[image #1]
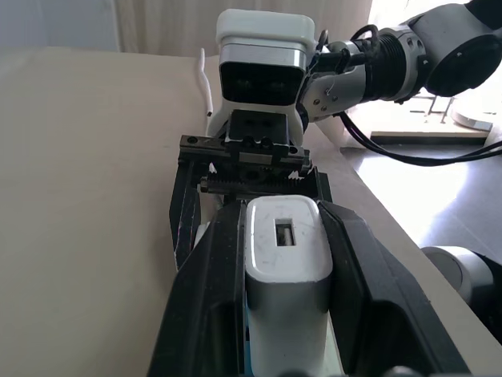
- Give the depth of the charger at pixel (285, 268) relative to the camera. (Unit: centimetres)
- 7.6 centimeters
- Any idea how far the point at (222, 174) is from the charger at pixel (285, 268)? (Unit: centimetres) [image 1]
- 11.5 centimeters
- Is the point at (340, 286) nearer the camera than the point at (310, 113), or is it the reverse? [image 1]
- the point at (340, 286)
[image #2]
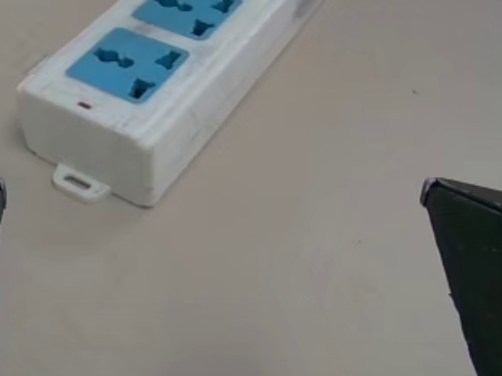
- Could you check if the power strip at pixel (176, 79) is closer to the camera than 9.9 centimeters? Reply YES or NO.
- NO
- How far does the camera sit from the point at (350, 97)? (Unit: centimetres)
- 27.6 centimeters
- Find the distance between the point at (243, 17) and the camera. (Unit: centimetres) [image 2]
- 24.0 centimeters
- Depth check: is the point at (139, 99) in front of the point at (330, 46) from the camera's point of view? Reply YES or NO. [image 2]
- YES
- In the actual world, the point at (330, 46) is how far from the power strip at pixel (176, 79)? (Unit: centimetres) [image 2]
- 10.6 centimeters
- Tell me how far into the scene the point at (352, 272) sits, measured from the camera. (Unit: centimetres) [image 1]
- 6.5 centimeters
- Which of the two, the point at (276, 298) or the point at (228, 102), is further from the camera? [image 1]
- the point at (228, 102)
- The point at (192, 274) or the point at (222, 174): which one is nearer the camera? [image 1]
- the point at (192, 274)
